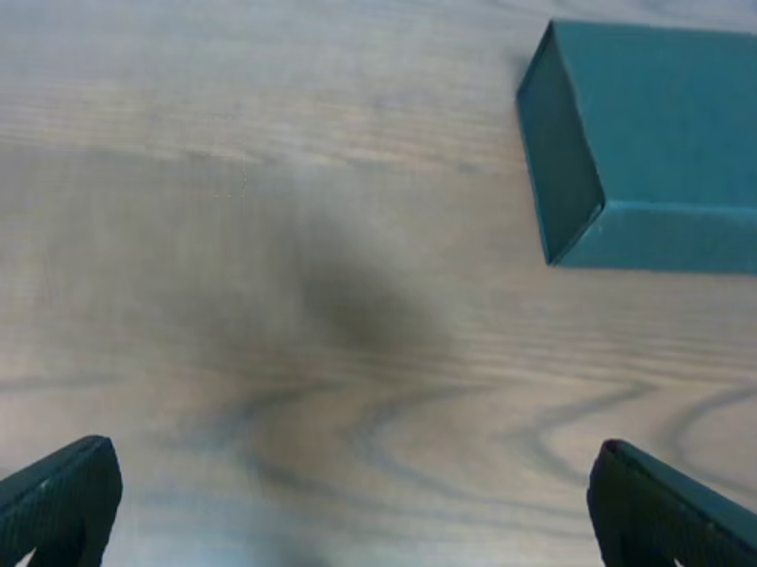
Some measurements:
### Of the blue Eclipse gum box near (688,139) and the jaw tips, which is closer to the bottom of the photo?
the jaw tips

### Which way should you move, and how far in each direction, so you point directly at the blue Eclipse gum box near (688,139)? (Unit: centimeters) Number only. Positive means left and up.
[-22.8, 0.9]

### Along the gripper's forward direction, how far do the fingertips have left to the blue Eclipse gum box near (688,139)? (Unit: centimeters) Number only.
28.2

